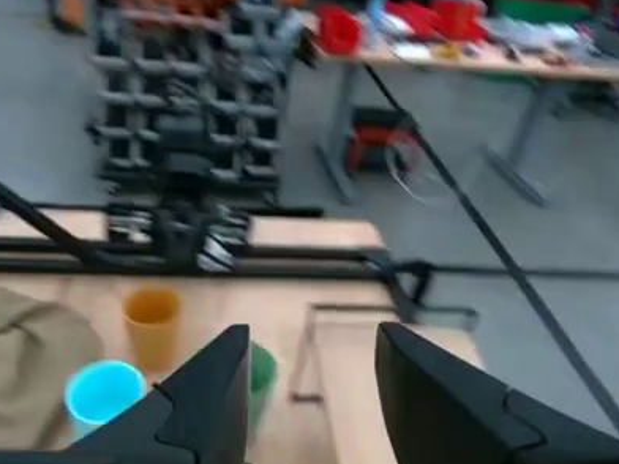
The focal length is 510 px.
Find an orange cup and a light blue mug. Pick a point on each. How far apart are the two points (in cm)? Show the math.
Orange cup: pixel (153, 302), depth ≈ 69.2 cm
Light blue mug: pixel (105, 390), depth ≈ 59.9 cm
Gap across the image ≈ 10.4 cm
Depth gap = 69.2 - 59.9 = 9.3 cm
Distance = √(gap across the image² + depth gap²) = √(10.4² + 9.3²) = 14.0 cm
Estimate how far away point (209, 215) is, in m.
0.653
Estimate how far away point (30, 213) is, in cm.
76.0
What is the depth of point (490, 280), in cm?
226.1
